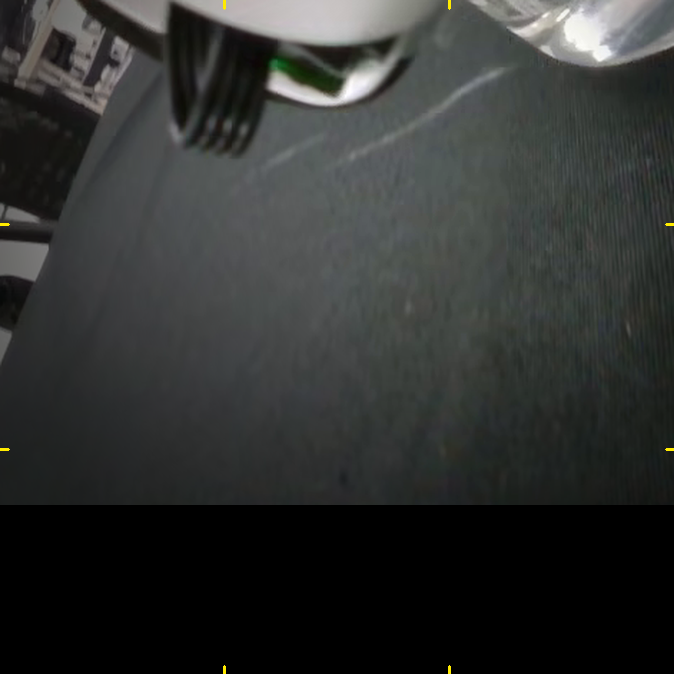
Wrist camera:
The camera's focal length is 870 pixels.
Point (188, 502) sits 211 mm from the camera.
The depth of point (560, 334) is 123 mm.
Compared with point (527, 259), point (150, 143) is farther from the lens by 332 mm.
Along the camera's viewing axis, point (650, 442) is 102 mm out.
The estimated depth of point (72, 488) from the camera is 306 mm.
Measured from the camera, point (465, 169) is 166 mm away.
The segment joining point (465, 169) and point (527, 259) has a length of 34 mm.
